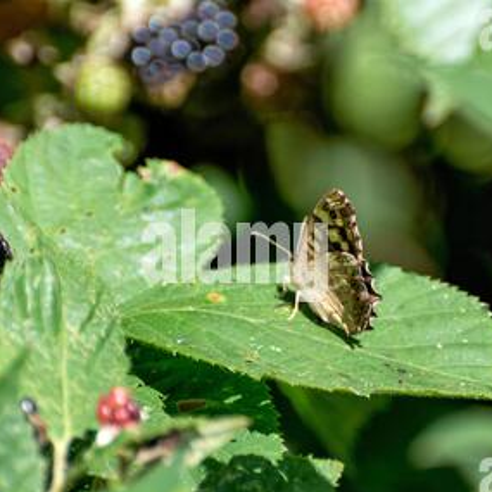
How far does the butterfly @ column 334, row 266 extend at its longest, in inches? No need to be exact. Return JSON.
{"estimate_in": 1}
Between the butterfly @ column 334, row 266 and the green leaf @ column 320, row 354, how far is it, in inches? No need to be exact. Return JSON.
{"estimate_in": 2}
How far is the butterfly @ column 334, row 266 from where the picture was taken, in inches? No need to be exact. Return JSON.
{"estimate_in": 17}
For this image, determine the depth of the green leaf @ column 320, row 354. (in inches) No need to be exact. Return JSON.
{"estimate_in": 15}
